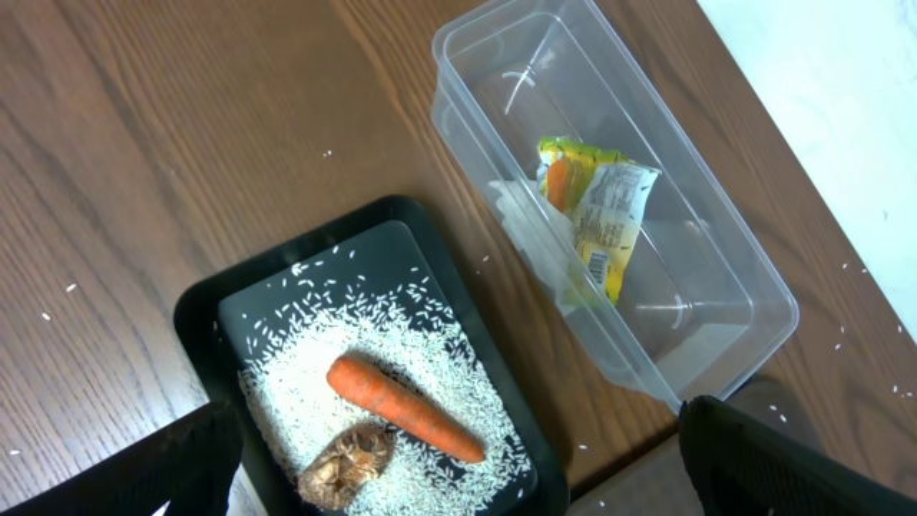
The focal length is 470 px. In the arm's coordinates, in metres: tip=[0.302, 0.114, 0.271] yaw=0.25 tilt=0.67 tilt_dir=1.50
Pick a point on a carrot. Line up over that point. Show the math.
Carrot: at (358, 380)
Where the gripper would land: (371, 360)
Offset right in the picture ≈ -0.010 m
Offset up in the picture ≈ -0.013 m
Picture right, in the arm's axes = (cos(yaw), sin(yaw)) = (cos(0.25), sin(0.25)) = (0.969, 0.247)
Picture up, in the arm's axes = (-sin(yaw), cos(yaw)) = (-0.247, 0.969)
Move = offset right × picture right + offset up × picture up = -0.010 × (0.969, 0.247) + (-0.013) × (-0.247, 0.969) = (-0.006, -0.015) m
Target = tip + move = (0.302, 0.114) + (-0.006, -0.015) = (0.296, 0.099) m
Length of the move = √((-0.006)² + (-0.015)²) = 0.016 m
Lined up before moving (within 0.02 m)? 0.016 < 0.02, so yes
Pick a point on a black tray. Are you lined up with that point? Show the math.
Black tray: at (215, 356)
Where the gripper would land: (371, 360)
Offset right in the picture ≈ -0.112 m
Offset up in the picture ≈ 0.003 m
Picture right, in the arm's axes = (cos(yaw), sin(yaw)) = (cos(0.25), sin(0.25)) = (0.969, 0.247)
Picture up, in the arm's axes = (-sin(yaw), cos(yaw)) = (-0.247, 0.969)
Move = offset right × picture right + offset up × picture up = -0.112 × (0.969, 0.247) + 0.003 × (-0.247, 0.969) = (-0.109, -0.025) m
Target = tip + move = (0.302, 0.114) + (-0.109, -0.025) = (0.193, 0.089) m
Length of the move = √((-0.109)² + (-0.025)²) = 0.112 m
Lined up (within 0.02 m)? 0.112 ≥ 0.02, so no
